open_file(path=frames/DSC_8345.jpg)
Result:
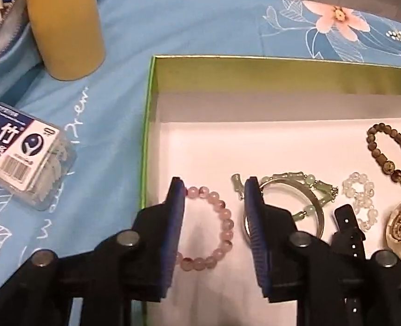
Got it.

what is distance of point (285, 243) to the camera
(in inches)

approximately 3.2 in

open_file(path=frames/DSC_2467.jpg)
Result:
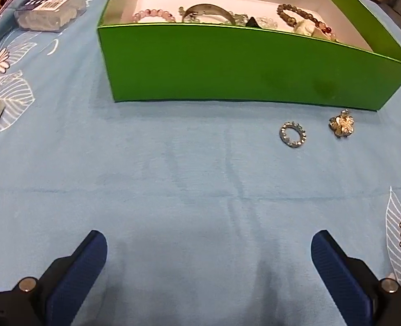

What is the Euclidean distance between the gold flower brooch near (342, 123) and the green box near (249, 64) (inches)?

approximately 4.0 in

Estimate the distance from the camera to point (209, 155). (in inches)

approximately 7.1 in

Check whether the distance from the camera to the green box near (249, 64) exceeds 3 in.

yep

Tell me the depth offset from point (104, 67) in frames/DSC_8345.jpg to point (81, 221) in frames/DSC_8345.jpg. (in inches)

approximately -2.8 in

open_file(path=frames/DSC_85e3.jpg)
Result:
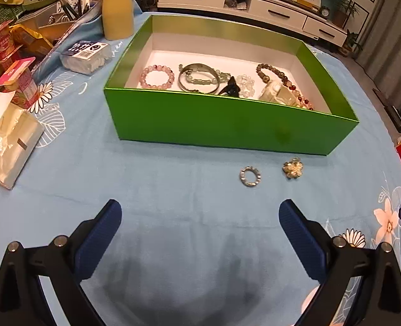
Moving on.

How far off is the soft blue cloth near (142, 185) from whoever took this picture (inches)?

approximately 7.1 in

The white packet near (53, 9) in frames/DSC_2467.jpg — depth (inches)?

approximately 8.3 in

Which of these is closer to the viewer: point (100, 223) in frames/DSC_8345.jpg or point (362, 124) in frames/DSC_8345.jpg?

point (100, 223) in frames/DSC_8345.jpg

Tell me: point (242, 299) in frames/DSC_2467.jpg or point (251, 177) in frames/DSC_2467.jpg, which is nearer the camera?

point (242, 299) in frames/DSC_2467.jpg

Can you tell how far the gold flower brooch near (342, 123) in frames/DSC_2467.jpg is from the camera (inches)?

approximately 7.7 in

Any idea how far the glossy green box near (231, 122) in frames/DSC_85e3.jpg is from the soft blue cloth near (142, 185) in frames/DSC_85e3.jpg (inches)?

approximately 4.1 in

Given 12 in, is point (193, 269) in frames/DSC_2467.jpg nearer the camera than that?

yep

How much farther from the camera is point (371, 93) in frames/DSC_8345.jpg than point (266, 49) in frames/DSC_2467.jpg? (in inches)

2.3 in

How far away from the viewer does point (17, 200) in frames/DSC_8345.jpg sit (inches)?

approximately 7.5 in

